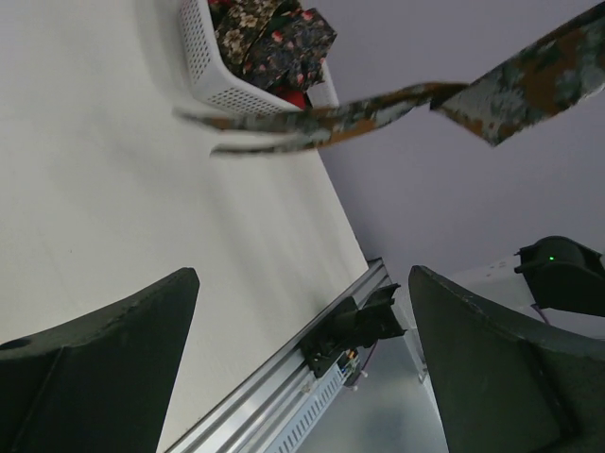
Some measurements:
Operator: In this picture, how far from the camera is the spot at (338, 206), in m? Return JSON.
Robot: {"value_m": 0.863}
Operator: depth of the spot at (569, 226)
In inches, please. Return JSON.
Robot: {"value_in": 28.4}
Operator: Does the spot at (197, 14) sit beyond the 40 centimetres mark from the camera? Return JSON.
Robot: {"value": true}
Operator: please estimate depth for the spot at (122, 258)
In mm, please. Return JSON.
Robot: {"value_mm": 423}
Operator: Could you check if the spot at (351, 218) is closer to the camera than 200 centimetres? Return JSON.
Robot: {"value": true}
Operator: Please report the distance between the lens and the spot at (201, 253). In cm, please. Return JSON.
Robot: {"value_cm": 51.2}
